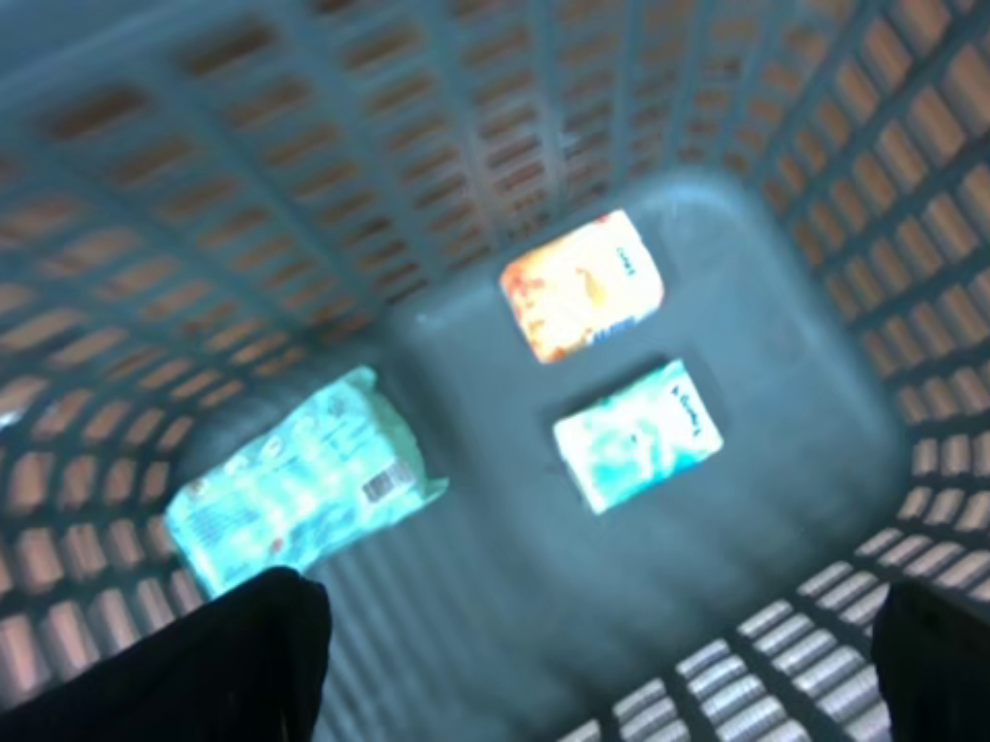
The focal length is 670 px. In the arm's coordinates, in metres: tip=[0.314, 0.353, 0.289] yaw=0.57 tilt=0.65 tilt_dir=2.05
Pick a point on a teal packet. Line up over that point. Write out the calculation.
Teal packet: at (324, 481)
Where the gripper would land: (556, 529)
Gap right in the image ≈ -0.117 m
Gap up in the image ≈ 0.024 m
Image right, in the arm's axes = (cos(yaw), sin(yaw)) = (cos(0.57), sin(0.57)) = (0.842, 0.540)
Image up, in the arm's axes = (-sin(yaw), cos(yaw)) = (-0.540, 0.842)
Move = gap right * image right + gap up * image up = -0.117 * (0.842, 0.540) + 0.024 * (-0.540, 0.842) = (-0.111, -0.043) m
Target = tip + move = (0.314, 0.353) + (-0.111, -0.043) = (0.203, 0.310) m
Length of the move = sqrt((-0.111)^2 + (-0.043)^2) = 0.119 m
Lined up to begin with (within 0.02 m)? 0.119 >= 0.02, so no
